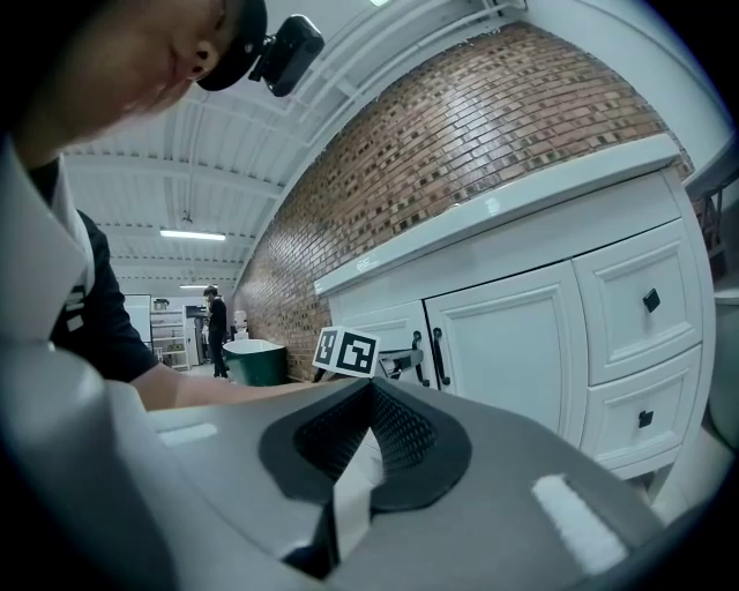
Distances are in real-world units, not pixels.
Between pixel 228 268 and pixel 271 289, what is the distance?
3.012 metres

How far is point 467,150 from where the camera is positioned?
0.648 metres

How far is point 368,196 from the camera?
3.547ft

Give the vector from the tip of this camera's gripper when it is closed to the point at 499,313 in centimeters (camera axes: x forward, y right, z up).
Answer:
(16.9, 24.0, 1.7)

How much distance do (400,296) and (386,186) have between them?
87.8 centimetres

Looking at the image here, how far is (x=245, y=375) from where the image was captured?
166.1 cm

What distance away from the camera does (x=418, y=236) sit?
0.338 meters

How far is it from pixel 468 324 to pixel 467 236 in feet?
0.566

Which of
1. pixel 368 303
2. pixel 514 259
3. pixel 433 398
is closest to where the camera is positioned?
pixel 433 398

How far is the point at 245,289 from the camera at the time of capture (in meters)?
3.928

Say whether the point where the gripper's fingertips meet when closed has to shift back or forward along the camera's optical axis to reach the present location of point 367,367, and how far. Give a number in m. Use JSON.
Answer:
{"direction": "forward", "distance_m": 0.137}

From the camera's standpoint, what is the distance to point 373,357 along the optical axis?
25.2 centimetres

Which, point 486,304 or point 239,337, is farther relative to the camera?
point 239,337

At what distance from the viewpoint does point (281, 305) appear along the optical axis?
2096mm

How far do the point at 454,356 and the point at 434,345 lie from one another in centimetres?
4.6

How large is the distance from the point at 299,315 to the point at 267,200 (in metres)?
2.185

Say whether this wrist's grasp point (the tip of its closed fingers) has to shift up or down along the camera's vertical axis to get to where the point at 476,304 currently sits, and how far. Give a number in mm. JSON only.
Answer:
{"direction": "up", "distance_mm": 33}

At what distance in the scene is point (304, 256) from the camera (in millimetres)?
1668

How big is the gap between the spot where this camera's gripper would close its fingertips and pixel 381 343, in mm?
356

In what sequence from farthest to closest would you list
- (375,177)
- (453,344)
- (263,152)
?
(263,152) → (375,177) → (453,344)

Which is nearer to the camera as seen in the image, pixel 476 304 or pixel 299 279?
pixel 476 304

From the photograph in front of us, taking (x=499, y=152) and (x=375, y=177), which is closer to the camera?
(x=499, y=152)

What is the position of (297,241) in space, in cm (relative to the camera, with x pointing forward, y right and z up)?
(178.8, -81.0, 56.7)

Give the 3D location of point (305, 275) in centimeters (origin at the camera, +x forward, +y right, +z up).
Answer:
(165.3, -64.9, 18.0)

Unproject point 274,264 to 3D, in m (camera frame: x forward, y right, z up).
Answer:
(2.309, -1.396, 0.412)

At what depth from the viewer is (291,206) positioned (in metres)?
1.939

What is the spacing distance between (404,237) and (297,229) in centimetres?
179.4
